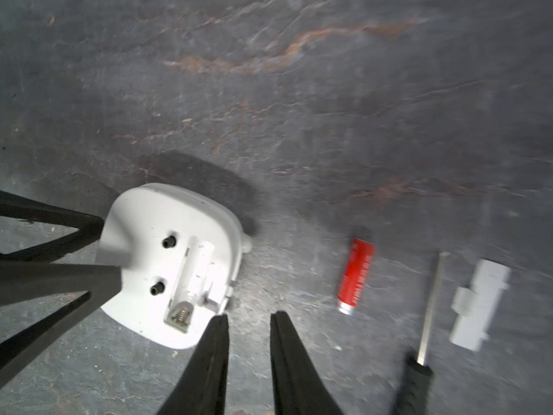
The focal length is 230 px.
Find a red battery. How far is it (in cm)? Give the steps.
Location: (355, 275)
Edge pixels: (343, 313), (364, 241)
Size in pixels = √((364 − 343)² + (313 − 241)²) = 75 px
Real size ≈ 4.8 cm
Distance = focal length × real size ÷ size in pixels = 230 × 4.8 ÷ 75 = 14.7 cm
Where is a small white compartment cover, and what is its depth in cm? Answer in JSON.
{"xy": [479, 305], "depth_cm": 15.6}
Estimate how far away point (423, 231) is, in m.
0.159
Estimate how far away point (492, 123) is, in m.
0.149
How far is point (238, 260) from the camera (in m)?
0.158
